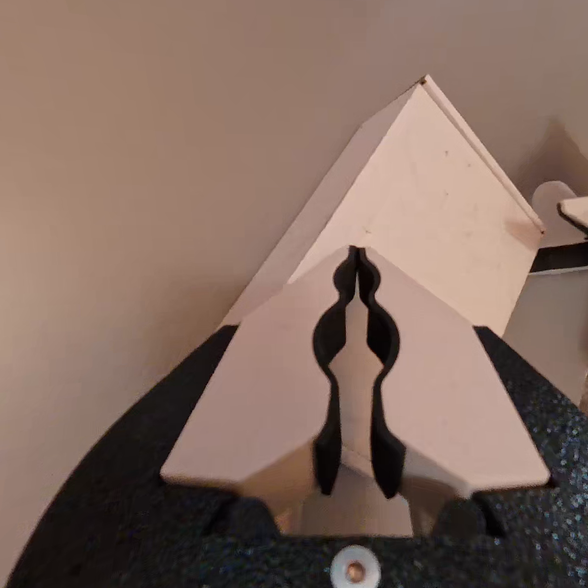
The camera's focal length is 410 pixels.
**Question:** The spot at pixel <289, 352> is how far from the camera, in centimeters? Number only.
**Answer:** 9

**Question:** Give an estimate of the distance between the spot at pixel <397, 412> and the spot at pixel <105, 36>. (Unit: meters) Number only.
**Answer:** 0.18

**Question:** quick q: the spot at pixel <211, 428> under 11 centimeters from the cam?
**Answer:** Yes

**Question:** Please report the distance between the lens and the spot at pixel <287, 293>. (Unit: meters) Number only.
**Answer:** 0.11

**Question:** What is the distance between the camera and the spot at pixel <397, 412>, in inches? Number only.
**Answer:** 3

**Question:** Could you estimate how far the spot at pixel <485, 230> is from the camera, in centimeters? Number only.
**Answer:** 18

